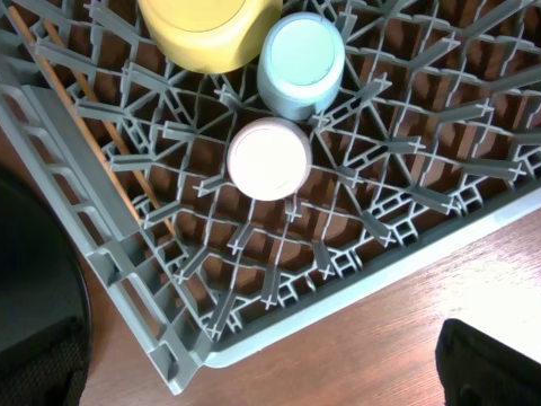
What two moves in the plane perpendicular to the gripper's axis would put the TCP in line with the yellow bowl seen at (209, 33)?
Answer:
left by 40 mm, up by 73 mm
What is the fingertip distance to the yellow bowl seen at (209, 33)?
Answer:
239 mm
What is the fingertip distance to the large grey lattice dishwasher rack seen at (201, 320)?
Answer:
312 mm
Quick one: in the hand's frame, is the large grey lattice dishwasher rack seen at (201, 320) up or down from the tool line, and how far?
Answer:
down by 204 mm
